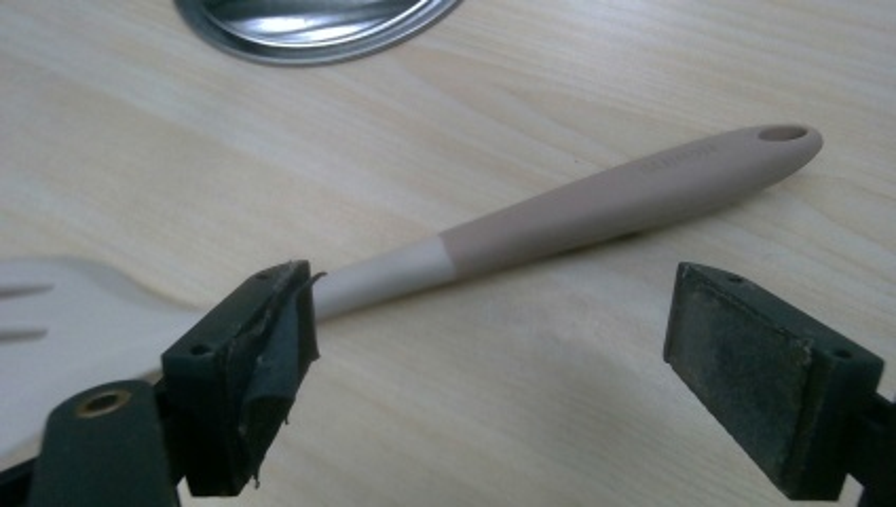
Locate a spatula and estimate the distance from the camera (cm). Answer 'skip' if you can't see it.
column 550, row 216, 14.2 cm
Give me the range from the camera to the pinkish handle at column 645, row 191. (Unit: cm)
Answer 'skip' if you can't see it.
13.9 cm.
